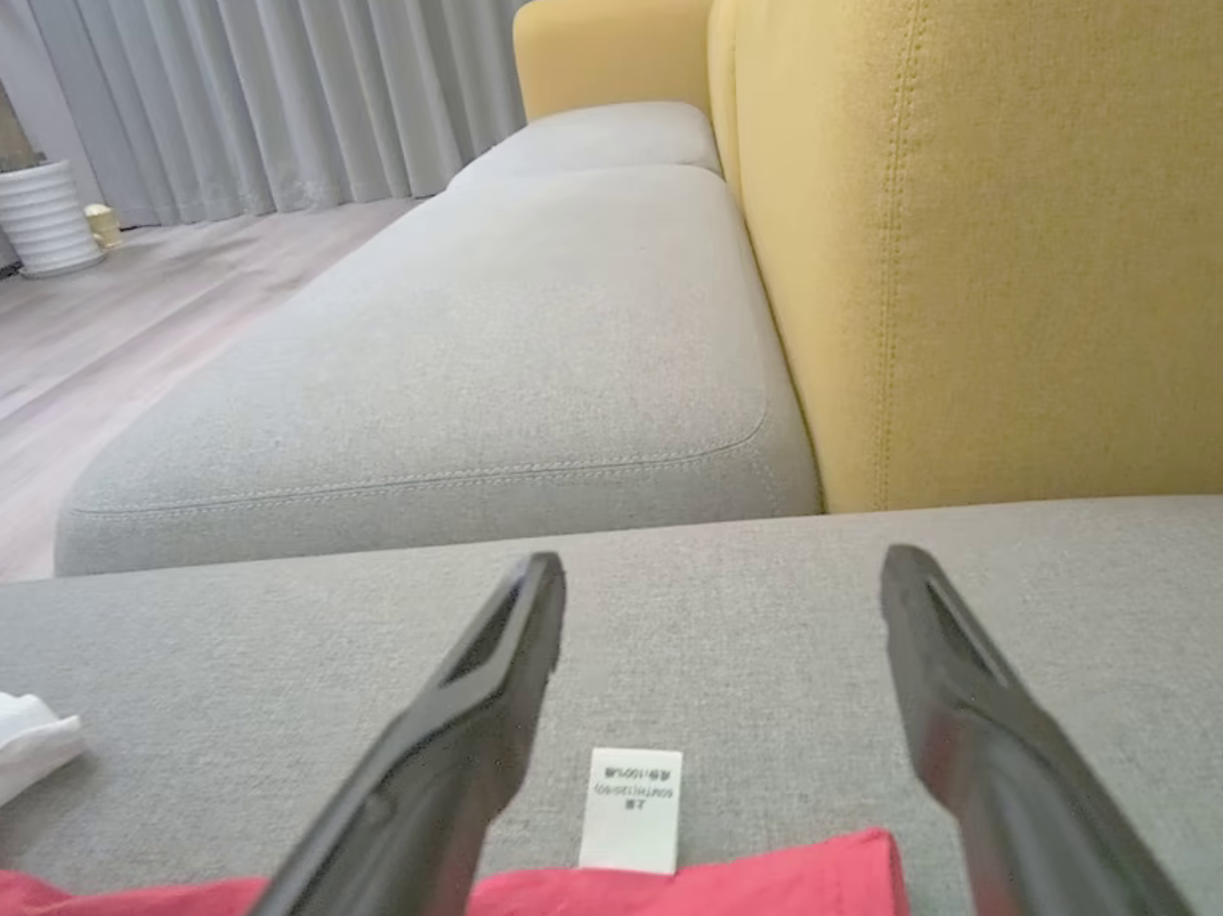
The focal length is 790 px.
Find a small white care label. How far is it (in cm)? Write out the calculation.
Pixel: (633, 809)
Opposite edges: (626, 871), (636, 748)
Size in the image = √((636 - 626)² + (871 - 748)²) = 123 px
Actual size ≈ 3.2 cm
Distance from the camera = focal length × actual size / size in the image = 790 × 3.2 / 123 = 20.6 cm
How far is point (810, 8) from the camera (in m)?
0.550
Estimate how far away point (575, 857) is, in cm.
22.1
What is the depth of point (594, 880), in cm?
20.9
